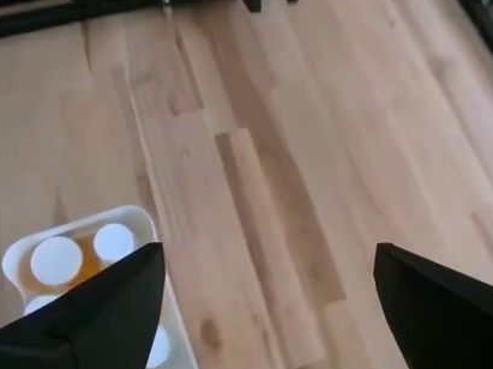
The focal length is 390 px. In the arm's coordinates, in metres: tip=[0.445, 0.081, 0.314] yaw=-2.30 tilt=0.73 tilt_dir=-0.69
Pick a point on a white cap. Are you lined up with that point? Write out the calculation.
White cap: at (56, 256)
Going straight down, the gripper lands at: (256, 320)
Offset right in the picture ≈ -0.185 m
Offset up in the picture ≈ 0.052 m
Picture right, in the arm's axes = (cos(yaw), sin(yaw)) = (cos(-2.30), sin(-2.30)) = (-0.666, -0.746)
Picture up, in the arm's axes = (-sin(yaw), cos(yaw)) = (0.746, -0.666)
Move = offset right · picture right + offset up · picture up = -0.185 · (-0.666, -0.746) + 0.052 · (0.746, -0.666) = (0.162, 0.103) m
Goal = tip + move = (0.445, 0.081) + (0.162, 0.103) = (0.607, 0.184) m
Distance to move = √(0.162² + 0.103²) = 0.192 m
Lined up (within 0.02 m)? 0.192 ≥ 0.02, so no
